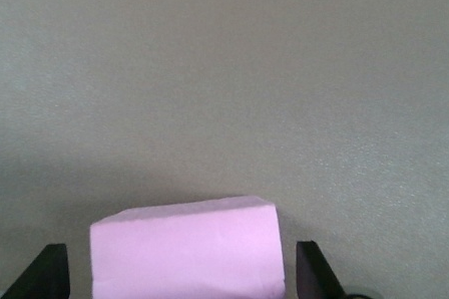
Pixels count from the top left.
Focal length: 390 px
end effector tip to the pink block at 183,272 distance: 45 millimeters
